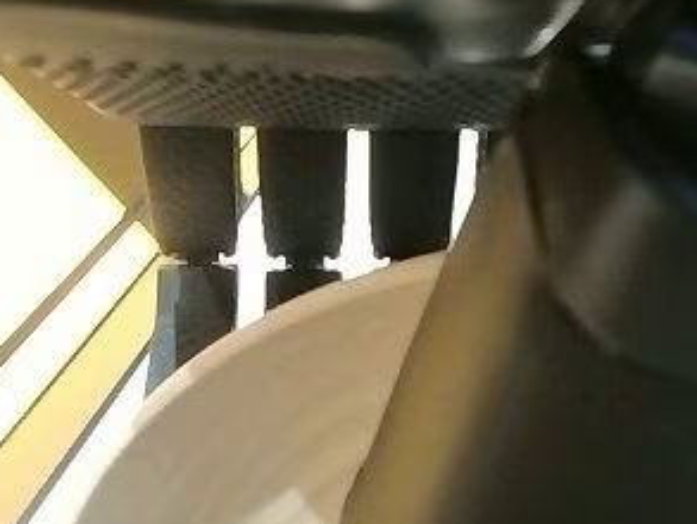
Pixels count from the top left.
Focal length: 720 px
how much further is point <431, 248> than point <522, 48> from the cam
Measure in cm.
6.7 cm
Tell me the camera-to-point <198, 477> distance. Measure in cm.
12.4 cm
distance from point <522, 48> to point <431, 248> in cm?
6.9 cm
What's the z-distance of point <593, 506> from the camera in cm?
5.6 cm
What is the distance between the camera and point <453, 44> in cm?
6.5 cm
